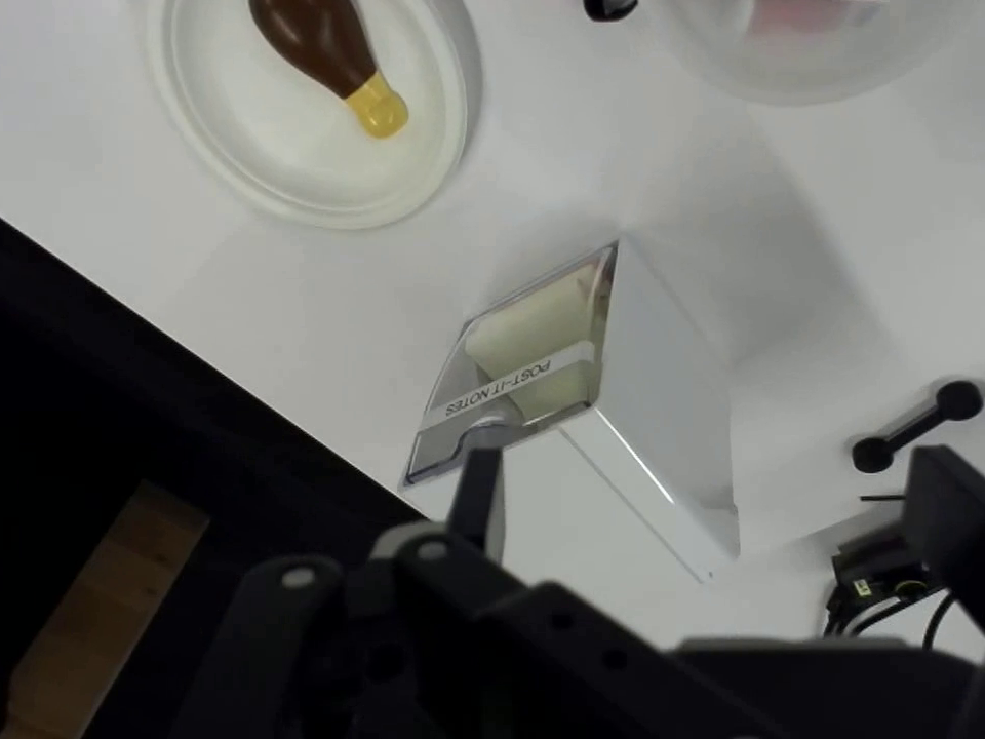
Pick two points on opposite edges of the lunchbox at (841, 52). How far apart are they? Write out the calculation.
True size: about 9.5 cm
Edges: (678, 52), (932, 52)
Size in the image = 932 - 678 = 254 px
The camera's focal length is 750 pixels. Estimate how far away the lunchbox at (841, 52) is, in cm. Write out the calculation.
Depth = focal length * true size / size in the image = 750 * 9.5 / 254 = 28.1 cm
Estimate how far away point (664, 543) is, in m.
0.352
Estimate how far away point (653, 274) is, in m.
0.416
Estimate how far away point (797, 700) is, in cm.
8.6
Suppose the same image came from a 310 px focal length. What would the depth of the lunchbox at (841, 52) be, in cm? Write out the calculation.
Depth = focal length * true size / size in the image = 310 * 9.5 / 254 = 11.6 cm
